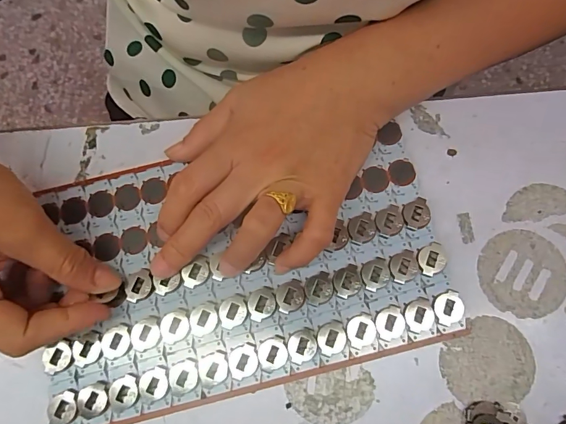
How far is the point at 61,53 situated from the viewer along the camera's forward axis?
4.042ft

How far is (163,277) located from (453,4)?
0.808 feet

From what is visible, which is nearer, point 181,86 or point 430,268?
point 430,268

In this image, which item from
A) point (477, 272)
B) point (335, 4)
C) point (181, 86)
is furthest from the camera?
point (181, 86)

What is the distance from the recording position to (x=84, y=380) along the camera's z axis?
0.832 feet

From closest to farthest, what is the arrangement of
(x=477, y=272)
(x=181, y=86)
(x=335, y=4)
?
(x=335, y=4)
(x=477, y=272)
(x=181, y=86)

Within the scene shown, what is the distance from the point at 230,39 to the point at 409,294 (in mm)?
204

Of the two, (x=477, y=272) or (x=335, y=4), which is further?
(x=477, y=272)

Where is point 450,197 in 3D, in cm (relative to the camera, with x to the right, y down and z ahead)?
(11.1, -1.0, 26.4)

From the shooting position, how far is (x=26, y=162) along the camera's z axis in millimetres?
295

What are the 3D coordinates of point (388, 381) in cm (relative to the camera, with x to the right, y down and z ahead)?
(6.3, 10.0, 23.9)

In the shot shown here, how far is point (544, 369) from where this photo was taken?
0.762 ft

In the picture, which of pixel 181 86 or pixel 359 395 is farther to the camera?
pixel 181 86

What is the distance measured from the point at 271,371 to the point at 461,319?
0.385ft

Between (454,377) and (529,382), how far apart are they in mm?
43

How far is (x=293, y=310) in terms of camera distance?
252mm

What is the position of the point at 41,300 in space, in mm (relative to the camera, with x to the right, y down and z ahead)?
(-144, 53, 254)

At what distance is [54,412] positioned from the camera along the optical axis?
0.246m

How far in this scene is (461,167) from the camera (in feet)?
0.880

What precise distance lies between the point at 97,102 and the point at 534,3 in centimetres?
118.5

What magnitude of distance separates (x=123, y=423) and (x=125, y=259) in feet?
0.320

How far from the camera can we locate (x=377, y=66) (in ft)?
0.795

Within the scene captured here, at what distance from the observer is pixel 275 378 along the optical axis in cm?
24.4
